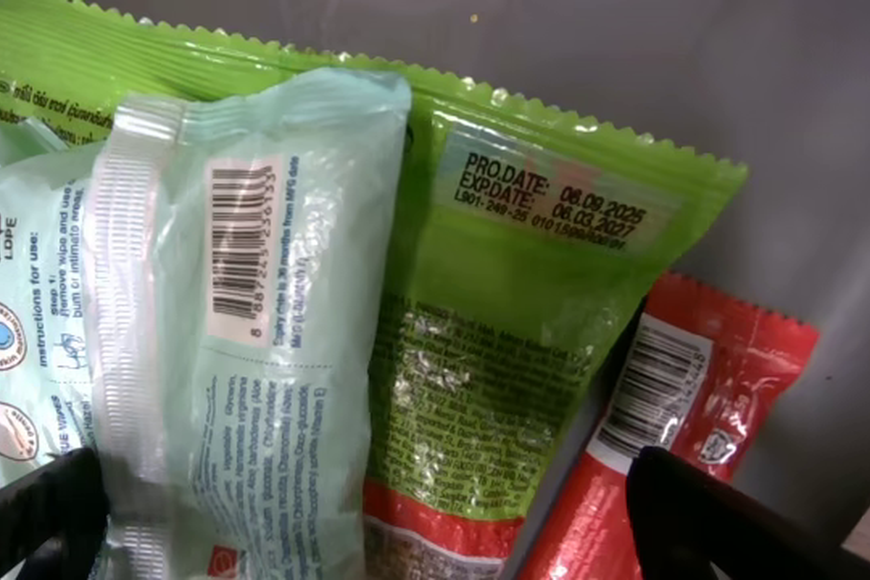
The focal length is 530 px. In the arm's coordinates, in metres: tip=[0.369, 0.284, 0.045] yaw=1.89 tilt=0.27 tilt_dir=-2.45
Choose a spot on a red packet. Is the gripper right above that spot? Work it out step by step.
Red packet: pixel (717, 356)
Going straight down, the gripper lands at: (364, 476)
Gap right in the image ≈ 0.069 m
Gap up in the image ≈ 0.019 m
Image right, in the arm's axes = (cos(yaw), sin(yaw)) = (cos(1.89), sin(1.89)) = (-0.314, 0.949)
Image up, in the arm's axes = (-sin(yaw), cos(yaw)) = (-0.949, -0.314)
Move = gap right × image right + gap up × image up = 0.069 × (-0.314, 0.949) + 0.019 × (-0.949, -0.314) = (-0.040, 0.060) m
New position = tip + move = (0.369, 0.284) + (-0.040, 0.060) = (0.329, 0.344) m
Distance to move = √((-0.040)² + 0.060²) = 0.072 m
Lined up (within 0.02 m)? 0.072 ≥ 0.02, so no
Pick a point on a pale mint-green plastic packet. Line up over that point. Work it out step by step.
Pale mint-green plastic packet: pixel (242, 200)
Going straight down, the gripper lands at: (364, 476)
Gap right in the image ≈ -0.016 m
Gap up in the image ≈ 0.050 m
Image right, in the arm's axes = (cos(yaw), sin(yaw)) = (cos(1.89), sin(1.89)) = (-0.314, 0.949)
Image up, in the arm's axes = (-sin(yaw), cos(yaw)) = (-0.949, -0.314)
Move = gap right × image right + gap up × image up = -0.016 × (-0.314, 0.949) + 0.050 × (-0.949, -0.314) = (-0.042, -0.031) m
New position = tip + move = (0.369, 0.284) + (-0.042, -0.031) = (0.327, 0.253) m
Distance to move = √((-0.042)² + (-0.031)²) = 0.052 m
Lined up already (within 0.02 m)? 0.052 ≥ 0.02, so no
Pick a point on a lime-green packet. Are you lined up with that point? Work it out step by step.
Lime-green packet: pixel (556, 203)
Going straight down, the gripper lands at: (364, 476)
Gap right in the image ≈ 0.030 m
Gap up in the image ≈ 0.050 m
Image right, in the arm's axes = (cos(yaw), sin(yaw)) = (cos(1.89), sin(1.89)) = (-0.314, 0.949)
Image up, in the arm's axes = (-sin(yaw), cos(yaw)) = (-0.949, -0.314)
Move = gap right × image right + gap up × image up = 0.030 × (-0.314, 0.949) + 0.050 × (-0.949, -0.314) = (-0.057, 0.013) m
New position = tip + move = (0.369, 0.284) + (-0.057, 0.013) = (0.312, 0.297) m
Distance to move = √((-0.057)² + 0.013²) = 0.058 m
Lined up (within 0.02 m)? 0.058 ≥ 0.02, so no
